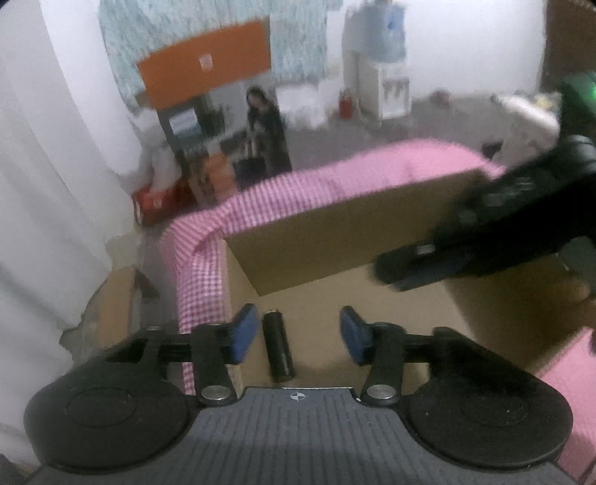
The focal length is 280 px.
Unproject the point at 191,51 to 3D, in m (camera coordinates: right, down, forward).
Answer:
(-0.331, -0.601, 0.664)

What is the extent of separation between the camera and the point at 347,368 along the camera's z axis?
0.826 ft

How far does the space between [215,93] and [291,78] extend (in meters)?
0.772

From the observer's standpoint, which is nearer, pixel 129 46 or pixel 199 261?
pixel 199 261

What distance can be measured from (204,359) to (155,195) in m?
1.213

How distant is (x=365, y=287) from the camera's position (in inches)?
12.21

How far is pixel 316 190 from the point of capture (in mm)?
403

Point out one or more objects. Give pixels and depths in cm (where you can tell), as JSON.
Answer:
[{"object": "white curtain", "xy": [56, 187]}, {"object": "open cardboard box", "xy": [328, 246], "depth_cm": 29.7}, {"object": "orange box", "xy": [205, 75], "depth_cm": 74.5}, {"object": "water dispenser", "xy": [380, 67]}, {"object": "pink checked cloth", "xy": [298, 198], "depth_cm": 40.0}]

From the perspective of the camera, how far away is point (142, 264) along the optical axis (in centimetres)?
101.8

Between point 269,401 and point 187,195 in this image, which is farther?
point 187,195

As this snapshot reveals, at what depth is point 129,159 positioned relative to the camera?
115.5cm

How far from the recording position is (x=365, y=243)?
0.310 meters

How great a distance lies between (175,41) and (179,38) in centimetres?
2.7

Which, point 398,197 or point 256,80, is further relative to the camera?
point 256,80

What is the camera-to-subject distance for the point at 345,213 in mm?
272

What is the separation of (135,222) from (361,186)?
3.797 feet

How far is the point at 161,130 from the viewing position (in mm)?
1376

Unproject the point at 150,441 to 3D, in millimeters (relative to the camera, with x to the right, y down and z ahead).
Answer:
(-30, 40, 41)
